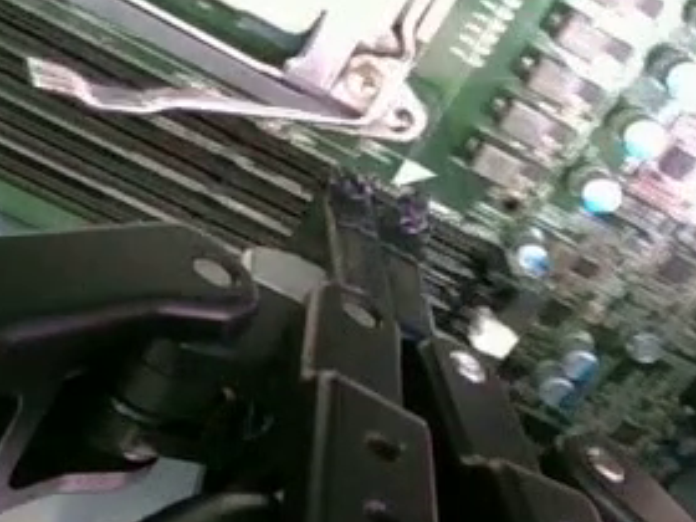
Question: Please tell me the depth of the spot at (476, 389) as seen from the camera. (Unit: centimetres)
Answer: 12.2 centimetres

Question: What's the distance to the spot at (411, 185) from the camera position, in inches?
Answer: 8.7 inches

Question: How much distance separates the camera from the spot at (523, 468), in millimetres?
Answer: 109 millimetres

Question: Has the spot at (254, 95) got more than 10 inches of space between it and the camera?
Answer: no

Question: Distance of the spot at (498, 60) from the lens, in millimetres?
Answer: 209 millimetres

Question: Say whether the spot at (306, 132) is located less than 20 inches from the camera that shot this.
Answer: yes

